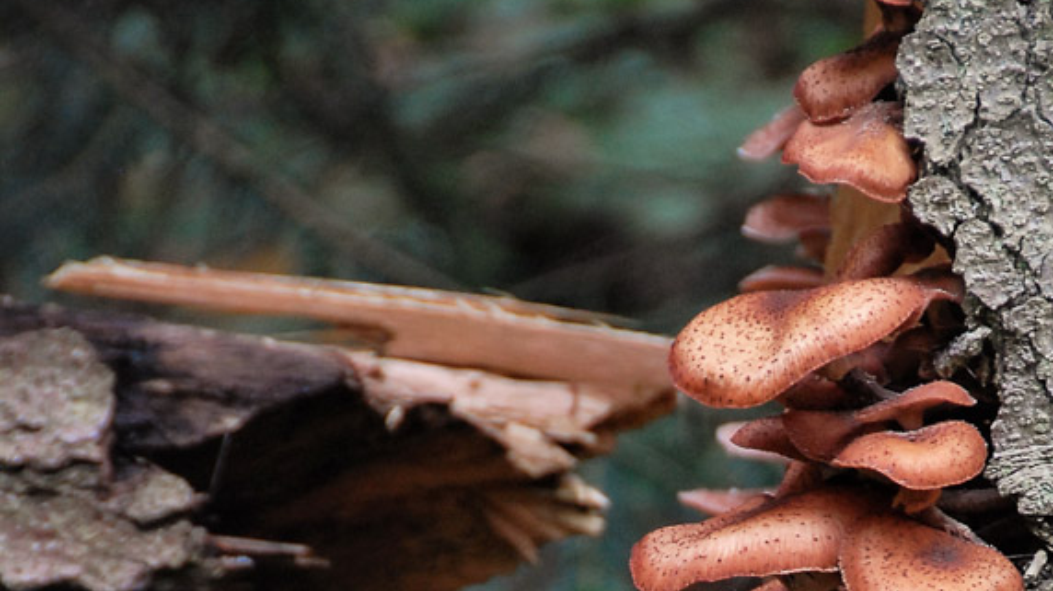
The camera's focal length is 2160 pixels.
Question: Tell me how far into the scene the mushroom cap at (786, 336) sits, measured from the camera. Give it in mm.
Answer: About 516 millimeters

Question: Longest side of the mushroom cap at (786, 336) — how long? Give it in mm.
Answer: About 66 millimeters

